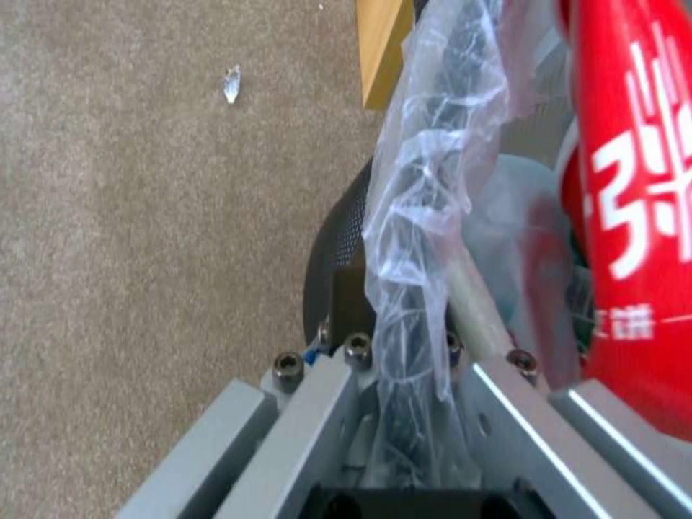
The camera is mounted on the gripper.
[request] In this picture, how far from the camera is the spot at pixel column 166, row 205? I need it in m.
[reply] 0.380
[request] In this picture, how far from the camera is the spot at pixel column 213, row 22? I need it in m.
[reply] 0.432
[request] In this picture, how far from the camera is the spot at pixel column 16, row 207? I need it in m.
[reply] 0.352
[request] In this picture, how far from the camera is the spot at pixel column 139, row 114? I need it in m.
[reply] 0.393
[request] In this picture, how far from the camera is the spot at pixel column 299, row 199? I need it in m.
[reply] 0.411
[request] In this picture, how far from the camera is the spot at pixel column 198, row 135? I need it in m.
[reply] 0.402
